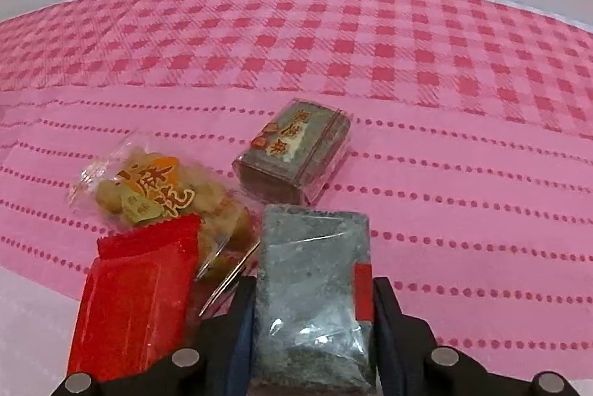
If this photo were printed on thin paper and viewed through the back against a light, would the red packet @ (131, 317) appear to the left or right of the grey packet @ (313, 344)?
1: right 2: left
1: right

Would shifting the red packet @ (131, 317) a little to the left in the picture bring it closer to the grey packet @ (313, 344) there?
1: no 2: yes
1: no

